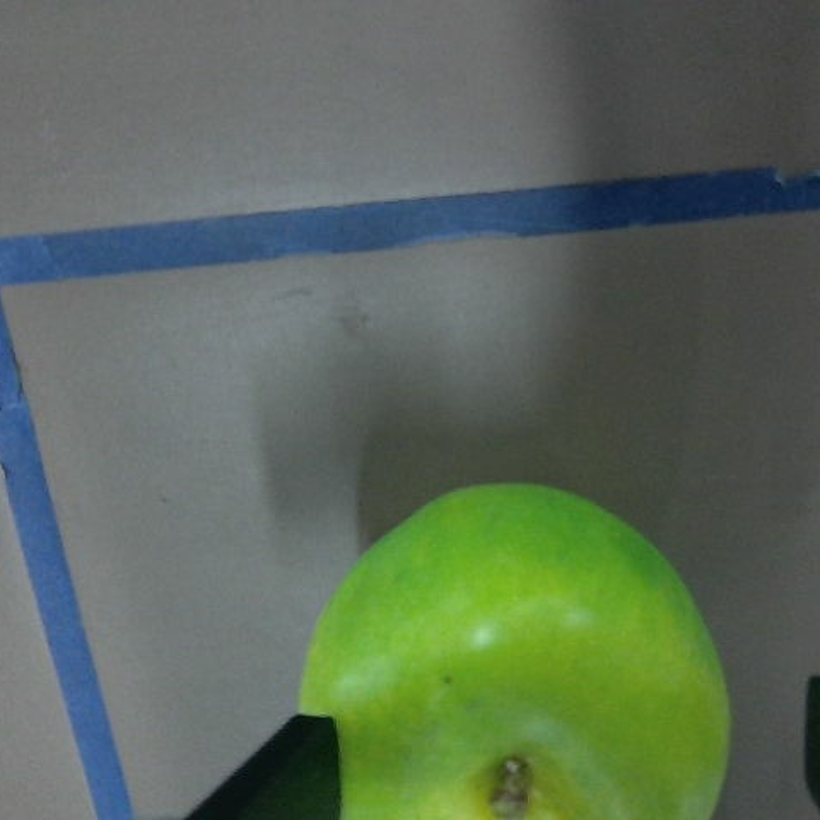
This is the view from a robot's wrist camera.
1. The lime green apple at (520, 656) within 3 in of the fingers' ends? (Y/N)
Y
